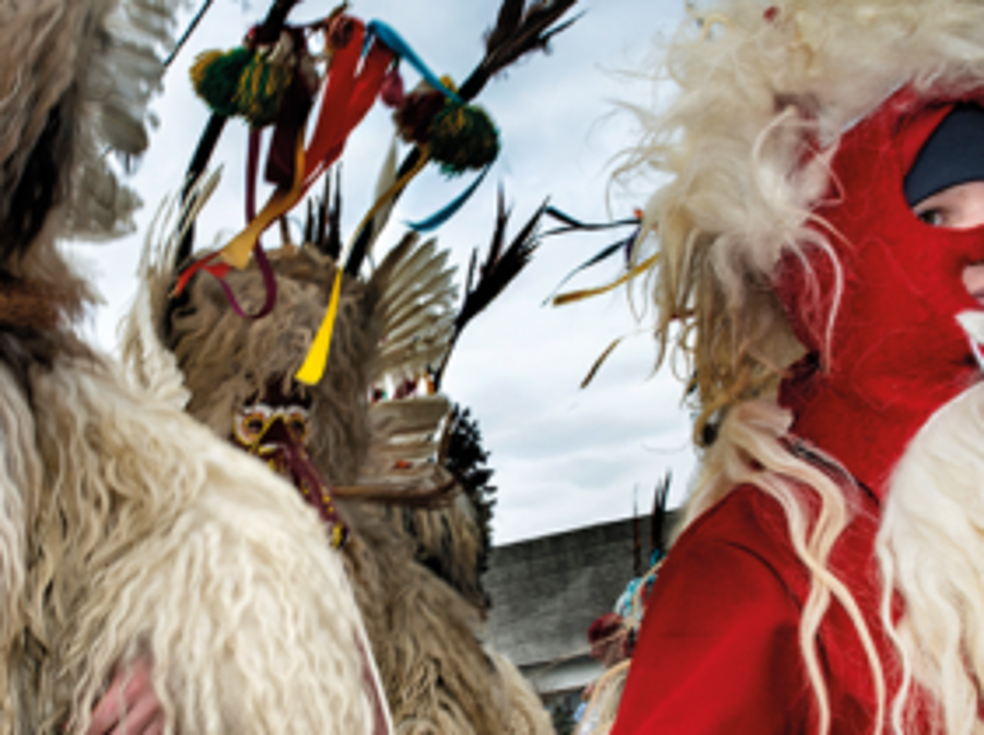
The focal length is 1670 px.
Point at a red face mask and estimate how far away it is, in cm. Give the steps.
Position in the image: (898, 288)
Edge pixels: (838, 460), (964, 96)
Apparent size = √((964 - 838)² + (460 - 96)²) = 385 px
Real size ≈ 28.4 cm
Depth = focal length × real size / apparent size = 1670 × 28.4 / 385 = 123.2 cm
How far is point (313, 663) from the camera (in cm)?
125.1
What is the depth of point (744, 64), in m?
1.310
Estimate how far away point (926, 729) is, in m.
1.141
